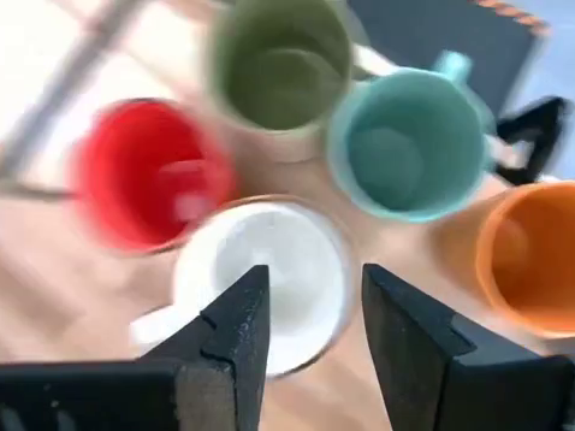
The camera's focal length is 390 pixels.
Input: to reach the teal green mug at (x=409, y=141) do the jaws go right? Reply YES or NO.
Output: YES
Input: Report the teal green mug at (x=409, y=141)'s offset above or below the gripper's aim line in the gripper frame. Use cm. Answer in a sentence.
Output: Go 0.3 cm up.
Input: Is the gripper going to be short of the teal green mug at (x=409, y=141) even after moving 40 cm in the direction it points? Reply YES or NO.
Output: NO
